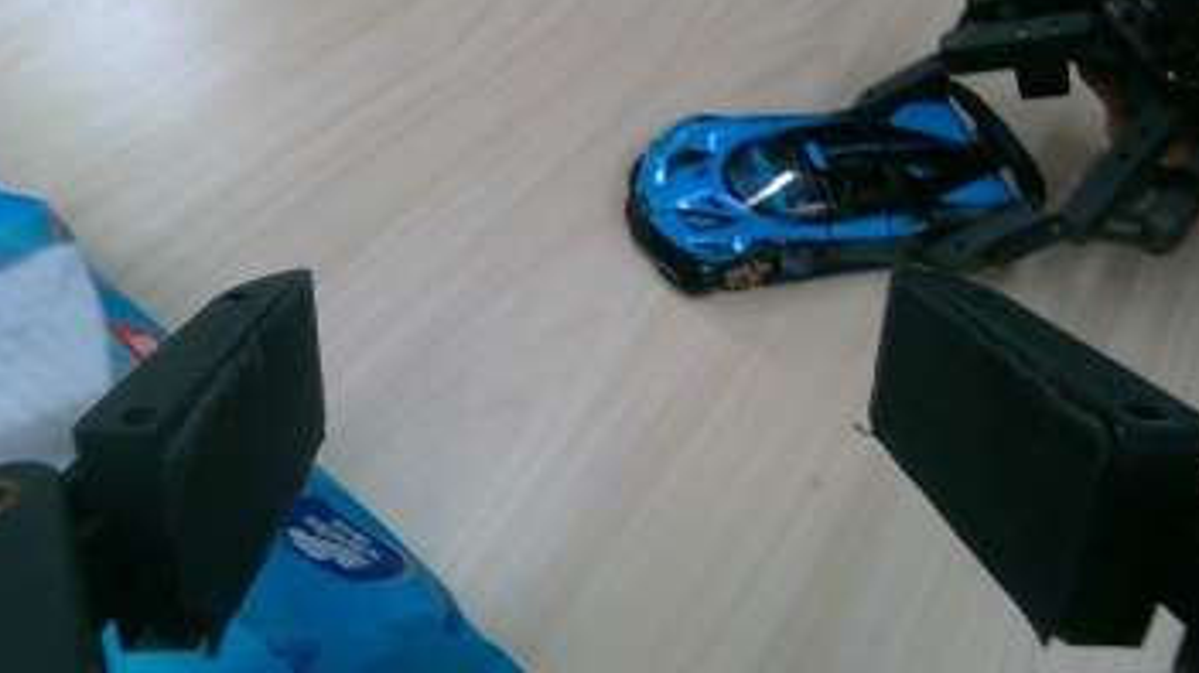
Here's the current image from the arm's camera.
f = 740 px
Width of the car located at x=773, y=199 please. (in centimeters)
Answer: 6.2 cm.
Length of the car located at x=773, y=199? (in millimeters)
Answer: 156 mm.
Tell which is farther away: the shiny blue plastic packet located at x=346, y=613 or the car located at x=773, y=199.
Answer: The car.
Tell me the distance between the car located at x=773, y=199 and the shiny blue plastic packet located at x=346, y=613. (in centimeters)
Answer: 19.4 cm.
